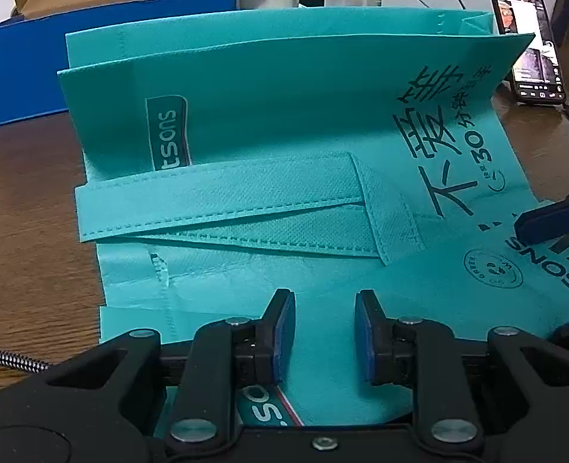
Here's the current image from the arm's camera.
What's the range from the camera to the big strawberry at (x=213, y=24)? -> Not visible
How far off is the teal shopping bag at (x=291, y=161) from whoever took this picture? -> 19.6 cm
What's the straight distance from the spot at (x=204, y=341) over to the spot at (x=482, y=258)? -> 14.5 cm
